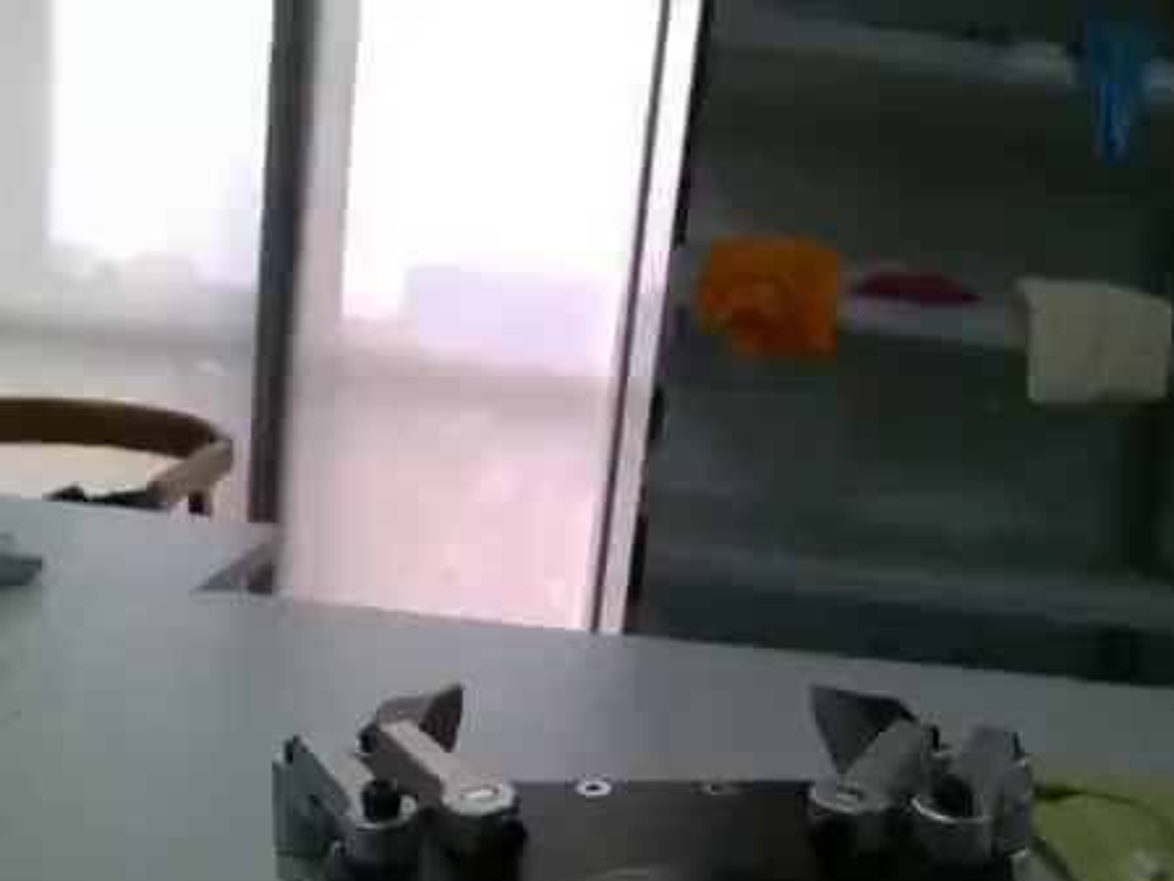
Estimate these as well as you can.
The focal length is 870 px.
estimated width of the cloth at 1099,328	192 mm
the cloth at 1099,328 depth from viewpoint	1139 mm
